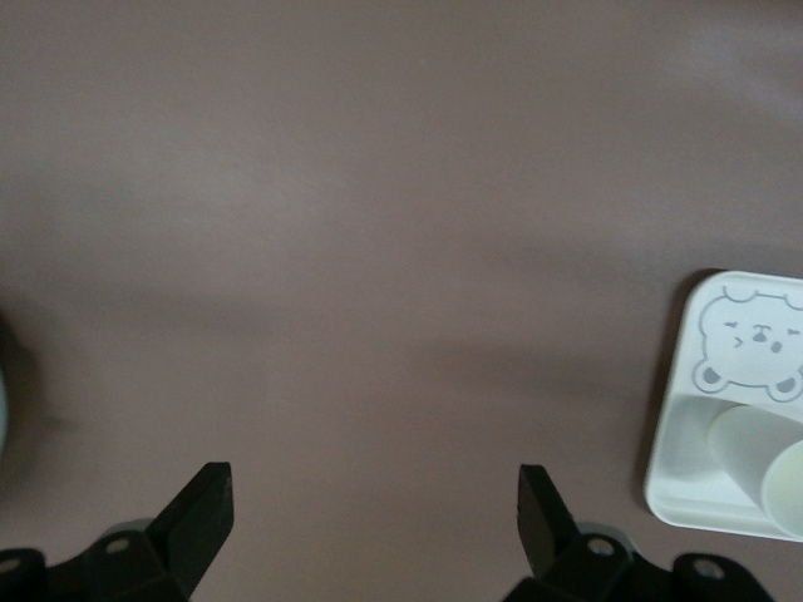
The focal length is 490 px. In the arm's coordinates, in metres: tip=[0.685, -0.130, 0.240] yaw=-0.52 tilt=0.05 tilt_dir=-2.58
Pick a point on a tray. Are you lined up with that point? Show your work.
Tray: at (675, 467)
Where the gripper would land: (399, 343)
Gap right in the picture: about 0.235 m
Gap up in the picture: about -0.113 m
Picture right, in the arm's axes = (cos(yaw), sin(yaw)) = (cos(-0.52), sin(-0.52)) = (0.868, -0.497)
Picture up, in the arm's axes = (-sin(yaw), cos(yaw)) = (0.497, 0.868)
Move = gap right * picture right + gap up * picture up = 0.235 * (0.868, -0.497) + (-0.113) * (0.497, 0.868) = (0.148, -0.215) m
Goal = tip + move = (0.685, -0.130) + (0.148, -0.215) = (0.833, -0.345) m
Length of the move = sqrt(0.148^2 + (-0.215)^2) = 0.261 m
Lined up (within 0.02 m)? 0.261 >= 0.02, so no
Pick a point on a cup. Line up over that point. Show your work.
Cup: at (743, 443)
Where the gripper would land: (399, 343)
Gap right in the picture: about 0.259 m
Gap up in the picture: about -0.072 m
Picture right, in the arm's axes = (cos(yaw), sin(yaw)) = (cos(-0.52), sin(-0.52)) = (0.868, -0.497)
Picture up, in the arm's axes = (-sin(yaw), cos(yaw)) = (0.497, 0.868)
Move = gap right * picture right + gap up * picture up = 0.259 * (0.868, -0.497) + (-0.072) * (0.497, 0.868) = (0.189, -0.191) m
Goal = tip + move = (0.685, -0.130) + (0.189, -0.191) = (0.874, -0.321) m
Length of the move = sqrt(0.189^2 + (-0.191)^2) = 0.269 m
Lined up before the move (within 0.02 m)? 0.269 >= 0.02, so no
